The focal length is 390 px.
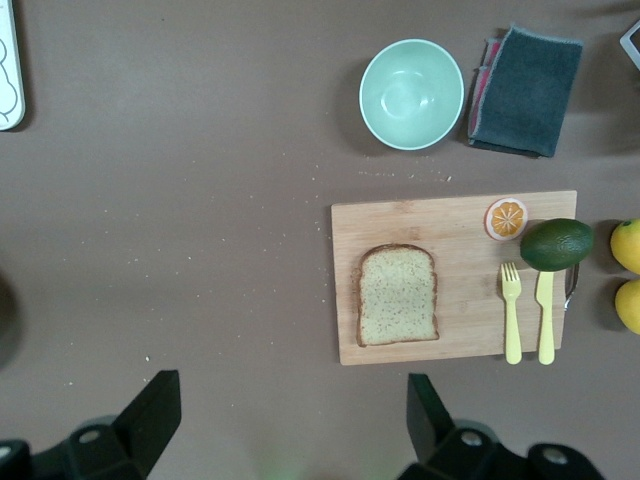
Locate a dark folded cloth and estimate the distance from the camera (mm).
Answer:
(527, 90), 476 mm

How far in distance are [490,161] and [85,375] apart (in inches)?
26.11

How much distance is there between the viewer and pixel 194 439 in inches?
24.13

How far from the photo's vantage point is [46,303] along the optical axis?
55.0 cm

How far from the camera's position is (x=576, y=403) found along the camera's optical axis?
2.000 ft

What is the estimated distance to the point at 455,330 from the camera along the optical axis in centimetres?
55.9

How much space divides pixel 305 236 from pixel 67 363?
1.340 ft

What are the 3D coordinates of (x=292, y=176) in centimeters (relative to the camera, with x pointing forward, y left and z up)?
(51.3, 4.0, 8.6)

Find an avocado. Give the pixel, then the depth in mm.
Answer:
(557,245), 468 mm

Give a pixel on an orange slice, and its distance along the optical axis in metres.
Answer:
(507,219), 0.514 metres

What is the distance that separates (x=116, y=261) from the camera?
537 mm

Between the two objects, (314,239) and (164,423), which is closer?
(164,423)

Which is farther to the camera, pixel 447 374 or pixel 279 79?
pixel 447 374

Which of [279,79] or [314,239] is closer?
[279,79]

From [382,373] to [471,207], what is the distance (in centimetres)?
28.0

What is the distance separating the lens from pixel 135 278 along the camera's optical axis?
0.543 metres

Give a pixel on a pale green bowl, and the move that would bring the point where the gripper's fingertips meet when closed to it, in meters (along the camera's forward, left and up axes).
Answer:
(410,92), offset (0.314, -0.120, 0.245)

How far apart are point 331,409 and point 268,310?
0.633ft

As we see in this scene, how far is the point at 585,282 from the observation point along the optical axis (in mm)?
559

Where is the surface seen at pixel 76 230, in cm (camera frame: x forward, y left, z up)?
(52.5, 33.6, 1.5)

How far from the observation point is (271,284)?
0.550 metres
